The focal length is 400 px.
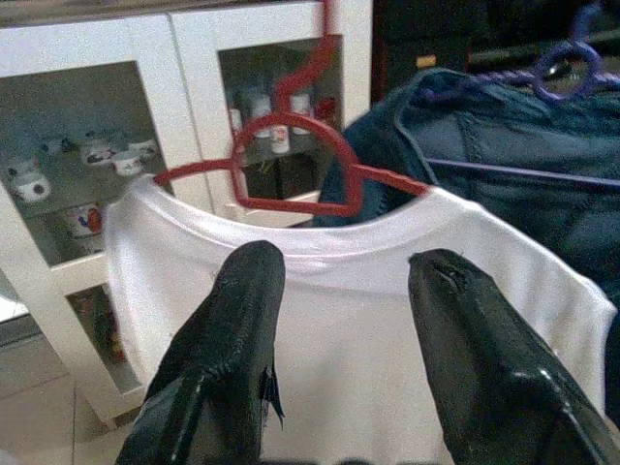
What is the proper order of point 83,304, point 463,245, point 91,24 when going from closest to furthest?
1. point 463,245
2. point 91,24
3. point 83,304

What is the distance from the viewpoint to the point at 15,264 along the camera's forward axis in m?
0.636

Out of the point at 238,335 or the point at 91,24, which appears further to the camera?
the point at 91,24

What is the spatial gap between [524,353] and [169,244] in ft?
0.842

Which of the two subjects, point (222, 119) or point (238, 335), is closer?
point (238, 335)

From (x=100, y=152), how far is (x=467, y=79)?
0.635 meters

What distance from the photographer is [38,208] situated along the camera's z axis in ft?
2.132

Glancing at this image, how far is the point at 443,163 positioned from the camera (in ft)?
1.041

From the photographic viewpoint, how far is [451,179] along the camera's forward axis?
0.322 m

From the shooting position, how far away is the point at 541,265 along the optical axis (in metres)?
0.229

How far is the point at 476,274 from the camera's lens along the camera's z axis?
0.079 m

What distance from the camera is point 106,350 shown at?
2.713 ft

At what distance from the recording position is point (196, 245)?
27.2 centimetres

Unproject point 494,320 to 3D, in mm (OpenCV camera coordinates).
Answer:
(32, 15, 69)

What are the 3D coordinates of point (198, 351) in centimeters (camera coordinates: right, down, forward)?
(-1.9, 1.9, 6.4)

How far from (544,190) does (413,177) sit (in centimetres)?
10.6

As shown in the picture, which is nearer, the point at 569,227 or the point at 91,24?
the point at 569,227

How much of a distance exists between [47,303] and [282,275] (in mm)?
764

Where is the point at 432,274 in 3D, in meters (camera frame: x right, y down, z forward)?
(0.026, 0.009, 0.084)

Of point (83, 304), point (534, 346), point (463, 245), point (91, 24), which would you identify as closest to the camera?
point (534, 346)

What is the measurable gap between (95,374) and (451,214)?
0.845 m

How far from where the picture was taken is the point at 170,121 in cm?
64.8

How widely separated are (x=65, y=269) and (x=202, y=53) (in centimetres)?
44.1
